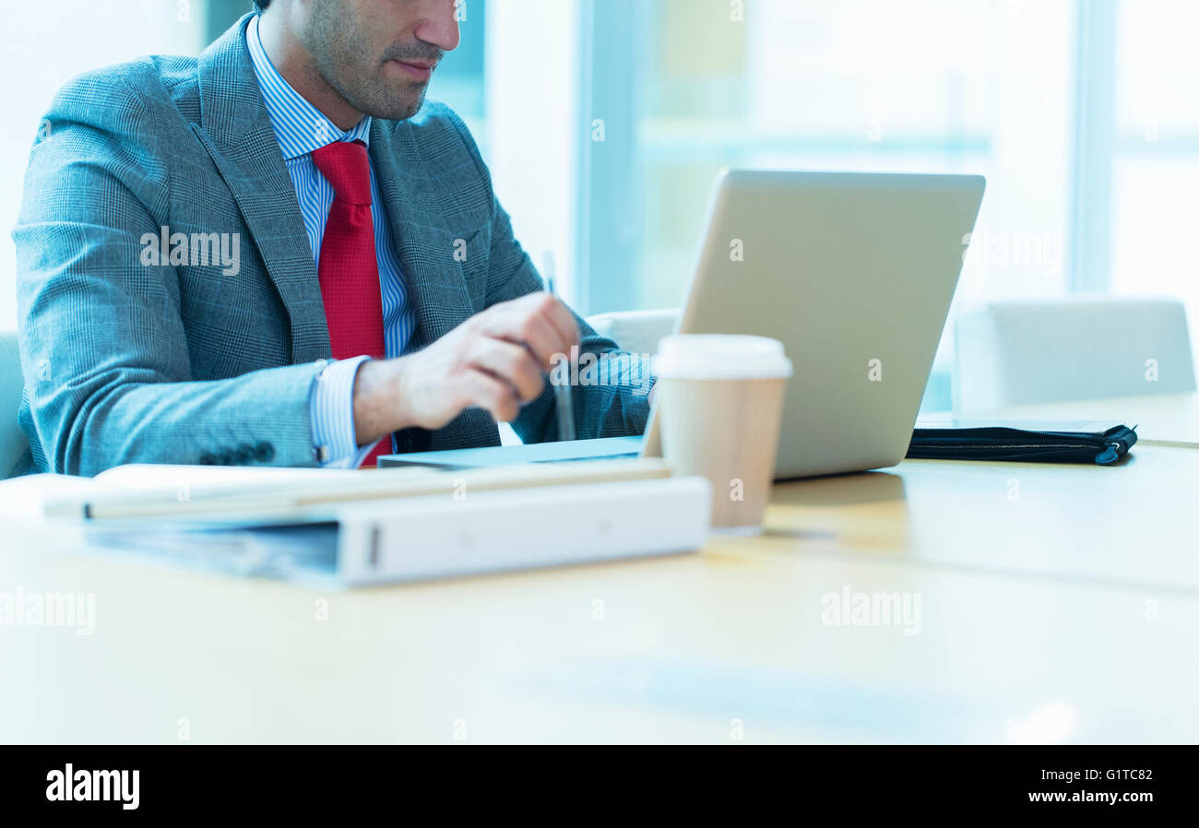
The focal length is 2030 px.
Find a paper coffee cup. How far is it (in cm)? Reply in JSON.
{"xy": [724, 419], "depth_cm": 119.7}
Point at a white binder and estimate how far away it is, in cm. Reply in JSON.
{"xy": [436, 535], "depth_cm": 107.1}
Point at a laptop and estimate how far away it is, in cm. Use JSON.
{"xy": [815, 304], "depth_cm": 135.9}
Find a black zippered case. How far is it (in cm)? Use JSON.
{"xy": [1020, 444], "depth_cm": 158.3}
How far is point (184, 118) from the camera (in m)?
1.721
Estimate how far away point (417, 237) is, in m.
1.895
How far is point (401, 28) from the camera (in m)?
1.895
